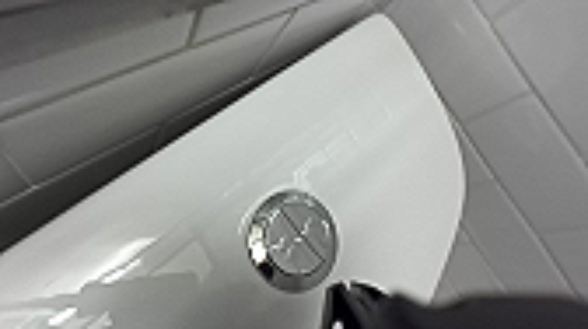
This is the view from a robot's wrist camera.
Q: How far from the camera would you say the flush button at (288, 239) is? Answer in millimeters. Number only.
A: 198
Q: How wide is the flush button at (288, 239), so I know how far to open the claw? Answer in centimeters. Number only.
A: 5.9
